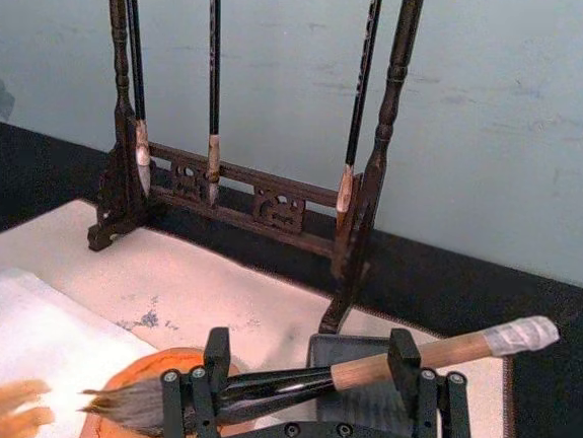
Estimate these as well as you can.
Q1. Camera-to-brush at (446, 347) range? Give it in m.
A1. approx. 0.203m

Q2. Find the distance between the inkstone at (346, 347) and the camera. Give it in m.
A2. approx. 0.248m

Q3. At what distance from the camera does the spot at pixel (355, 77) appear? Give it in m.
A3. approx. 0.434m

Q4. I need to know: is the spot at pixel (249, 180) over 0.6m from the camera?
A4. no

Q5. in the picture how much farther away the spot at pixel (293, 159) is than the spot at pixel (135, 242)
Give it in m.
A5. approx. 0.088m

Q6. Compute the depth of the spot at pixel (96, 120) in camera coordinates. Give it in m.
A6. approx. 0.638m

